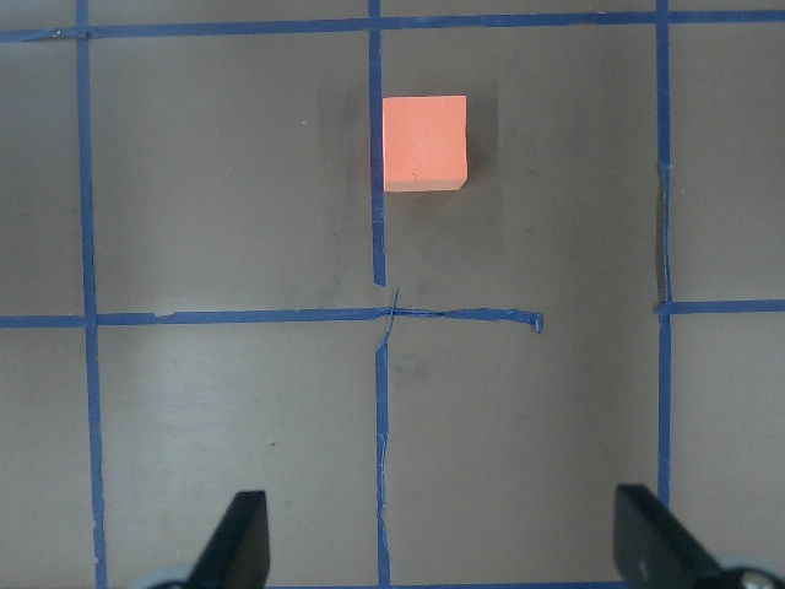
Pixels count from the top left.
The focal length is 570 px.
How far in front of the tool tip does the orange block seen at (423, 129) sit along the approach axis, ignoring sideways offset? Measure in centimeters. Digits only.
27.2
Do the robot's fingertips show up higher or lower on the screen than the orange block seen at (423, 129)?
lower
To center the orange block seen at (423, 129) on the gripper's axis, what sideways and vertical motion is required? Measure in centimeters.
right by 0.7 / up by 15.2
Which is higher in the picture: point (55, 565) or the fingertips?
the fingertips
